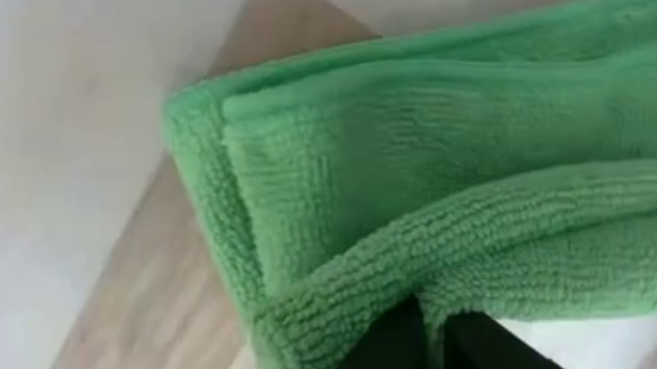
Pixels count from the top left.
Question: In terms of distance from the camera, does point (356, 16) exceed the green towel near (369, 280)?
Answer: Yes.

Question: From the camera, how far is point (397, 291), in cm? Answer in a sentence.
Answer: Along the camera's viewing axis, point (397, 291) is 9.8 centimetres out.

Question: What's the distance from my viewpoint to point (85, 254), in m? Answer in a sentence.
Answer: The z-distance from the camera to point (85, 254) is 0.143 metres.

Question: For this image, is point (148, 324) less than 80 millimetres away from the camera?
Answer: No.

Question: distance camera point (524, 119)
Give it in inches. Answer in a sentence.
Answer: Along the camera's viewing axis, point (524, 119) is 5.2 inches out.

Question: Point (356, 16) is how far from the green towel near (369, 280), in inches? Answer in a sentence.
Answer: Point (356, 16) lies at a distance from the green towel near (369, 280) of about 2.4 inches.

